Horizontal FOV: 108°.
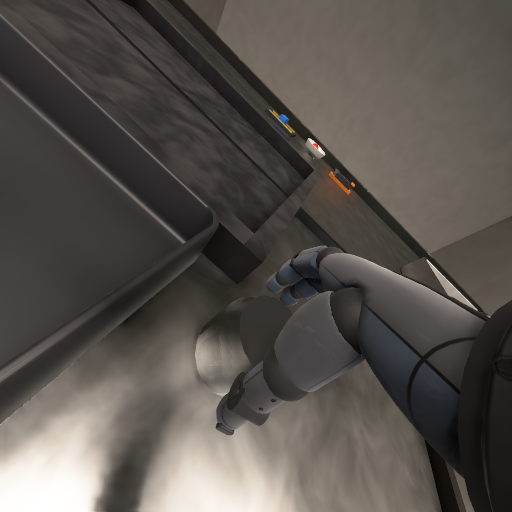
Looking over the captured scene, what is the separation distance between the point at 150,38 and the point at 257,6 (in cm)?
744.2

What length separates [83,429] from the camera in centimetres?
9.9

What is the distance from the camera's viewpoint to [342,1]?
4.237 metres

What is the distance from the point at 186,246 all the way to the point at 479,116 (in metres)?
7.519

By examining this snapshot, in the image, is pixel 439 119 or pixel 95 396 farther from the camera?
pixel 439 119

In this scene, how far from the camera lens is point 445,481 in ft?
0.704

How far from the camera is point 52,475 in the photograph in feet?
0.285

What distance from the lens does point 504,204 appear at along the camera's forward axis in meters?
4.896

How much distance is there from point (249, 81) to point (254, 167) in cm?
111.8

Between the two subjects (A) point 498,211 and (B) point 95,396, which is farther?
(A) point 498,211

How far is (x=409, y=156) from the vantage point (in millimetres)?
5140

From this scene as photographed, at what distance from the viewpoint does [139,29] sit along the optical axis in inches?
16.87

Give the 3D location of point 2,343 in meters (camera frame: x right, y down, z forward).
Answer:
(-0.132, 0.045, 0.095)

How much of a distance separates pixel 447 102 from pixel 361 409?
723.5 centimetres

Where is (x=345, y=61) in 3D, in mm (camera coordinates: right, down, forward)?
(2294, -4985, 4695)

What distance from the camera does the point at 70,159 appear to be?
0.171 metres

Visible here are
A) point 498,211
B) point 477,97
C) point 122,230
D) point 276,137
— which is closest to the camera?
point 122,230

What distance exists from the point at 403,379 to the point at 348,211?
0.858 meters

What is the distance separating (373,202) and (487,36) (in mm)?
6334

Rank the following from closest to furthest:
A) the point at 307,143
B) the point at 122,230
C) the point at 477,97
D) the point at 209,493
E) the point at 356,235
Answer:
1. the point at 209,493
2. the point at 122,230
3. the point at 356,235
4. the point at 307,143
5. the point at 477,97

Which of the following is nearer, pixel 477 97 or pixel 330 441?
pixel 330 441

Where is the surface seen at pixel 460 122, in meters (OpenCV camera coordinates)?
(4.993, -3.260, 4.473)

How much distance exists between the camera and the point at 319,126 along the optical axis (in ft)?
18.306
